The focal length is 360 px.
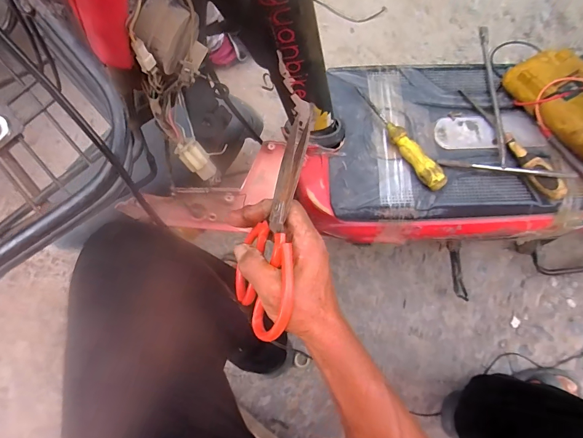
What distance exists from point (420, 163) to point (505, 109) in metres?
0.186

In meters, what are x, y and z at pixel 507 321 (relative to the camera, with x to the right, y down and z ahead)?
(0.500, 0.238, 0.824)

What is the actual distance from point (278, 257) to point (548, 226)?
18.23 inches

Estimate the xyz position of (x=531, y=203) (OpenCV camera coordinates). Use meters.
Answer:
(0.354, -0.023, 0.523)

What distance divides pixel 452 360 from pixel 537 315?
0.238 metres

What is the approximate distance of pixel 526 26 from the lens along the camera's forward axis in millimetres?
1052

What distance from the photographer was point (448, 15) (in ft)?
3.572

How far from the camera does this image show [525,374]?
2.535ft

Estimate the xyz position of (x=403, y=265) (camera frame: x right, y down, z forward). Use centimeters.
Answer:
(26.9, 11.1, 85.1)

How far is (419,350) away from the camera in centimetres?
80.0

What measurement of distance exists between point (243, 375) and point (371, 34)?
99.6 centimetres

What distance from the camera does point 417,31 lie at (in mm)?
1057

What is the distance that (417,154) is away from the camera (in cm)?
51.7

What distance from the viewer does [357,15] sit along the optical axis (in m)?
1.064

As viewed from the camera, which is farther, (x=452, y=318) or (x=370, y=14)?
(x=370, y=14)

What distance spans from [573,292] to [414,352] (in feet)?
1.356

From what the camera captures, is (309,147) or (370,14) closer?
(309,147)

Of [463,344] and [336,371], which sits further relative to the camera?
[463,344]

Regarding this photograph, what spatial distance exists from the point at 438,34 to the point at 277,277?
1.062m

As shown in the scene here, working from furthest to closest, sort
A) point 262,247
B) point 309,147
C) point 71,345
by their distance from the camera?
point 309,147 → point 71,345 → point 262,247

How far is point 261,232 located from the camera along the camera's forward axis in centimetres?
35.4

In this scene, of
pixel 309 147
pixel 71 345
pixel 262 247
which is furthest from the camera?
pixel 309 147

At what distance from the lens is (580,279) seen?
33.18 inches
